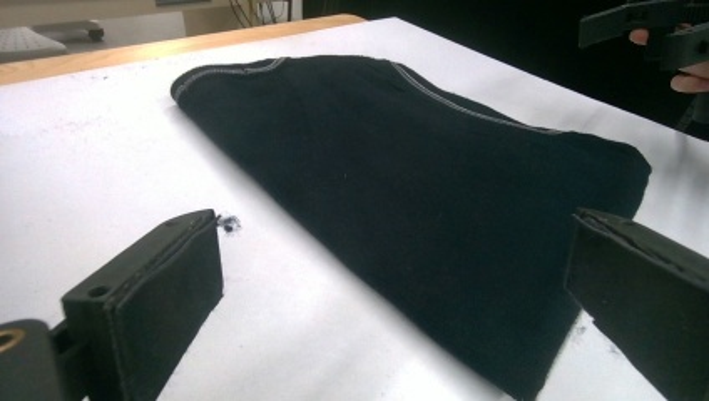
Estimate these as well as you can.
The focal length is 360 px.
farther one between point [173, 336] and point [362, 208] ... point [362, 208]
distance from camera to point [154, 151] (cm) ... 26
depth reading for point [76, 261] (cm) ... 19
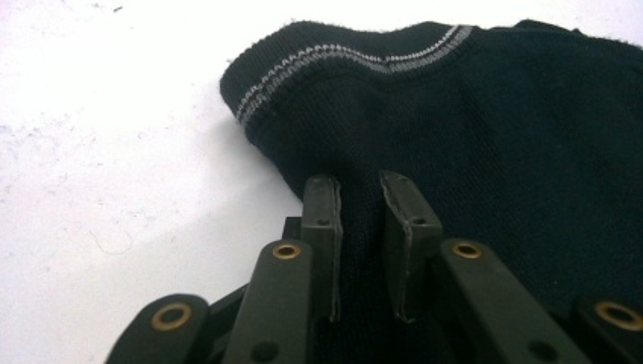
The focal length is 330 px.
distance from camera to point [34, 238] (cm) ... 10
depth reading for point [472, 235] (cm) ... 9
